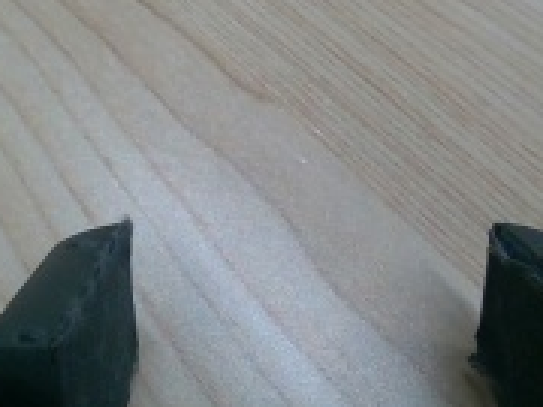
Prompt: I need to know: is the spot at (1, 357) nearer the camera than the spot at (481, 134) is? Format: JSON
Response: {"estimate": true}

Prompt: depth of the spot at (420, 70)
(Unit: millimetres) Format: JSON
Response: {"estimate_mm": 142}

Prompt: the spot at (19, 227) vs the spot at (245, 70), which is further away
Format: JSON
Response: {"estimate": "spot at (245, 70)"}

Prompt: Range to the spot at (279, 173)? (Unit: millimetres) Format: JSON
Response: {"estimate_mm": 127}

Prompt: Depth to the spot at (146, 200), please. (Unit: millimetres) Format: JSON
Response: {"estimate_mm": 123}

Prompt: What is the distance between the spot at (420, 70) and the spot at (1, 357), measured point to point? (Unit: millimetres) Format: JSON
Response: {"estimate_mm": 108}

